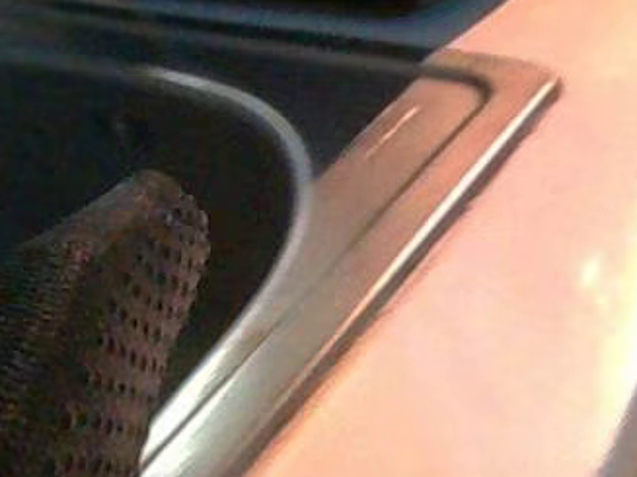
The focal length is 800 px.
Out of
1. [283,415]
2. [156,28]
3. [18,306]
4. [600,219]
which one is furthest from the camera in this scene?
[156,28]

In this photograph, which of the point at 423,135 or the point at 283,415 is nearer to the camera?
the point at 283,415

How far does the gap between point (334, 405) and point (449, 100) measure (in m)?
0.15

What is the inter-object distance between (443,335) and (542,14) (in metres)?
0.20

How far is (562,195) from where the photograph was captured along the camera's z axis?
0.788 ft

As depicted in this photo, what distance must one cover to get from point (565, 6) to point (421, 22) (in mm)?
67

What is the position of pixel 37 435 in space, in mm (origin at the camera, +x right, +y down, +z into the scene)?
(-22, 16, 66)

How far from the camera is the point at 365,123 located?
0.970 ft

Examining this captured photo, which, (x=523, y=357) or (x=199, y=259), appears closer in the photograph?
(x=199, y=259)

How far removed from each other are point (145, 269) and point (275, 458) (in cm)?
10.7

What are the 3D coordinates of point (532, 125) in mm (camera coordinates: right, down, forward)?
(76, -40, 273)

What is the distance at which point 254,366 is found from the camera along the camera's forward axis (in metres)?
0.20

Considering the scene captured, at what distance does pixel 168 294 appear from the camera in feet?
0.31

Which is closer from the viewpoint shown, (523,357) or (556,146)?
(523,357)

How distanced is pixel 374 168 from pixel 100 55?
19.3cm

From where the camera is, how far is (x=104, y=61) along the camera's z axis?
389 millimetres

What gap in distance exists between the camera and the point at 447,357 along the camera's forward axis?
0.20 meters

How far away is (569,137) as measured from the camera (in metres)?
0.26

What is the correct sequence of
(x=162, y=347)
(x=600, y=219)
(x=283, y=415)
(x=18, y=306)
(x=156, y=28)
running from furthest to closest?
(x=156, y=28) → (x=600, y=219) → (x=283, y=415) → (x=162, y=347) → (x=18, y=306)

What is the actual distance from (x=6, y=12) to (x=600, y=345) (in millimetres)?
401

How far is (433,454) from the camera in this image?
0.18 m

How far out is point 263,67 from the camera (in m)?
0.35

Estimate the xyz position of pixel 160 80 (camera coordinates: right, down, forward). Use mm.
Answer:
(-73, -73, 363)
